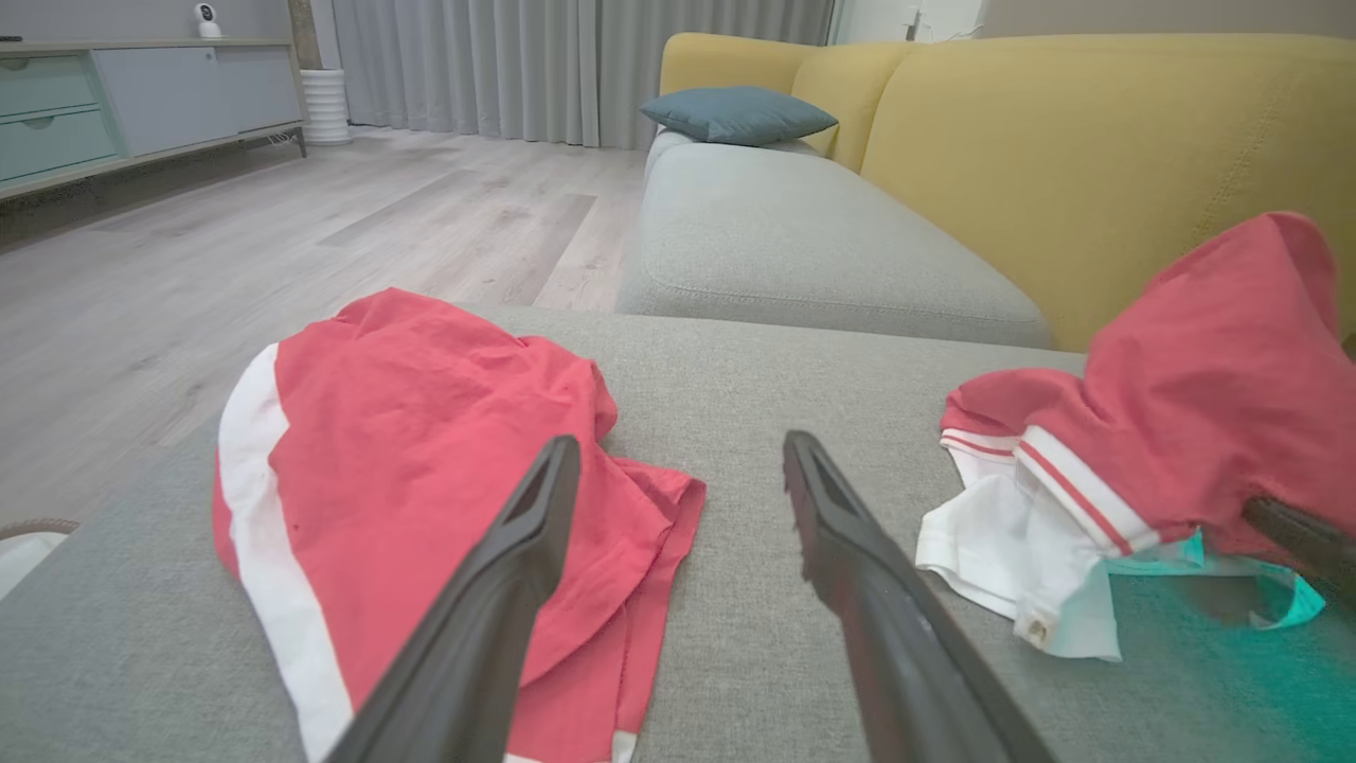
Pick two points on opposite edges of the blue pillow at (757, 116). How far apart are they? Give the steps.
Actual span ≈ 65.2 cm
Opposite edges: (642, 107), (838, 123)
Span in the image = √((838 - 642)² + (123 - 107)²) = 197 px
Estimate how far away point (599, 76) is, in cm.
323.7
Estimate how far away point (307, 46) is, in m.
2.544
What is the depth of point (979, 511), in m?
0.243
